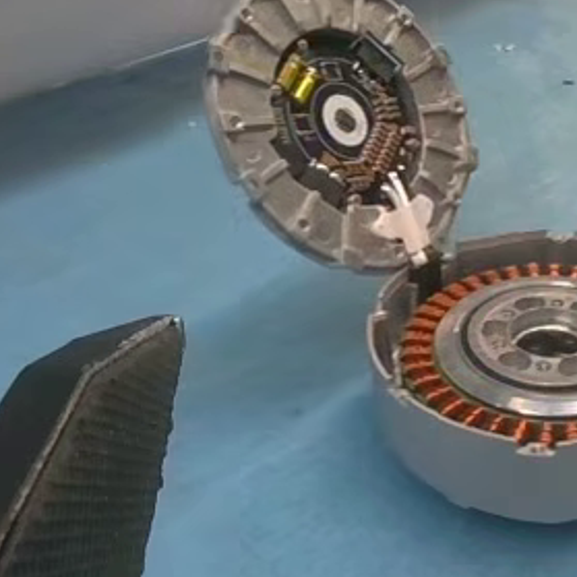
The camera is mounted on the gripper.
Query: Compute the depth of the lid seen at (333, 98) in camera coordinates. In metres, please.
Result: ~0.238 metres
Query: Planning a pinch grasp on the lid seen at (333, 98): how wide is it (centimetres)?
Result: ~9.1 centimetres
